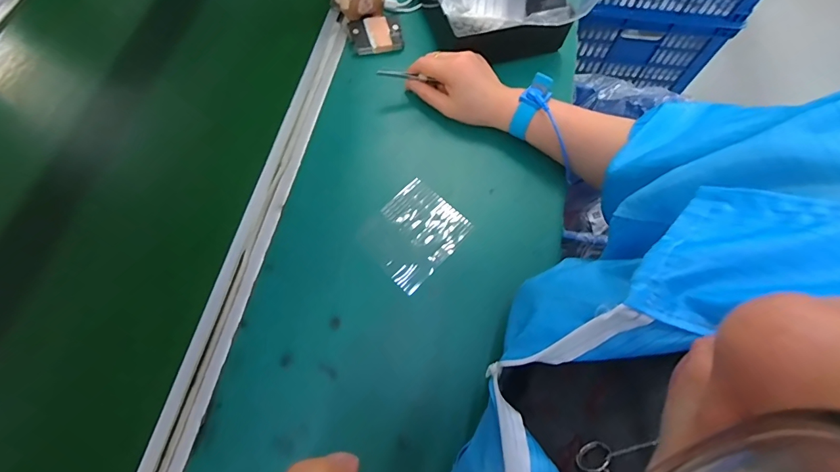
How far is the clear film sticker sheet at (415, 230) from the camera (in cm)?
46.4
